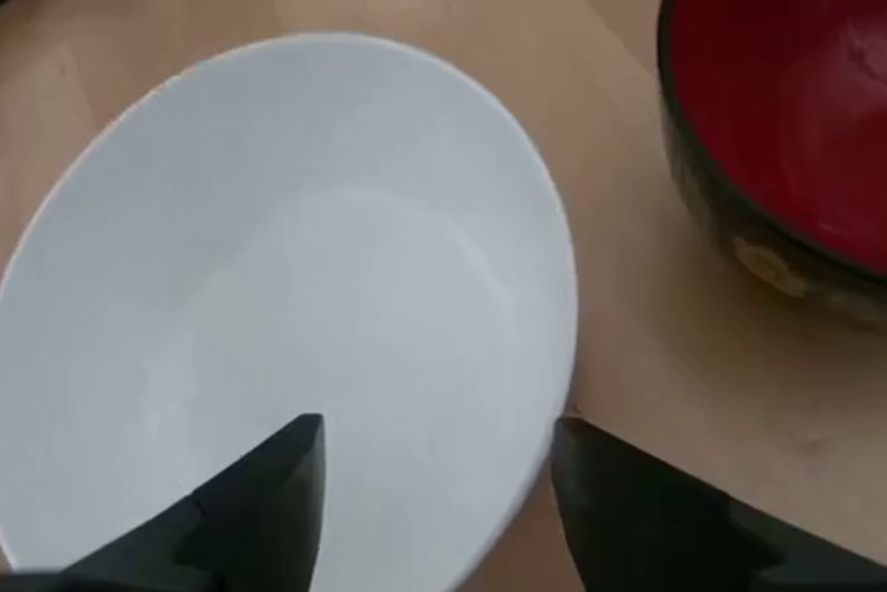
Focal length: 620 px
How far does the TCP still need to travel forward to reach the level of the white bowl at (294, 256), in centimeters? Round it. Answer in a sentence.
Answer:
The approach depth from the fingertips to the white bowl at (294, 256) is about 12 centimeters.
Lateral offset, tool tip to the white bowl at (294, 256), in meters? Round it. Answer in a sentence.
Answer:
The horizontal offset in the image from the tool tip to the white bowl at (294, 256) is 0.05 meters left.
